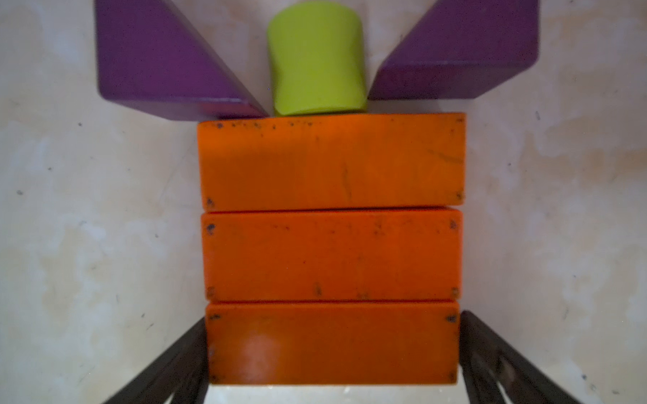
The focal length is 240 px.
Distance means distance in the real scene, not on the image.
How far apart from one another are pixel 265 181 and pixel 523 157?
0.328ft

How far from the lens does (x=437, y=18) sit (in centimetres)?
6.3

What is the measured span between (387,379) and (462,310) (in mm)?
40

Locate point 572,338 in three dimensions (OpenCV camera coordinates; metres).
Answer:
(0.103, 0.053, 0.098)

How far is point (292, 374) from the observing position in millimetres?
88

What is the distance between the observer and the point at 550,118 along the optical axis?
0.300 ft

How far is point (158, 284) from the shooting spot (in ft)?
0.336

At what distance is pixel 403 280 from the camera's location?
3.31 inches

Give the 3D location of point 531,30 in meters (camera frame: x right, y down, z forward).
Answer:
(0.055, -0.043, 0.062)

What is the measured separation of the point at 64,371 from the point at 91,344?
17 millimetres

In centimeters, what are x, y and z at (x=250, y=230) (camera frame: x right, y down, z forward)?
(-2.5, 0.9, 8.5)

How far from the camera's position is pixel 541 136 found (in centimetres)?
9.2

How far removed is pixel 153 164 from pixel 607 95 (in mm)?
181

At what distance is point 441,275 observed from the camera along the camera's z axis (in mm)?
83

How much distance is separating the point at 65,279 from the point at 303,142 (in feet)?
0.373

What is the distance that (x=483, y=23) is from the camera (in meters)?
0.063

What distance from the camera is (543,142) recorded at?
0.092 metres

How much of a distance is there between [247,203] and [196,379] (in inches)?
2.41
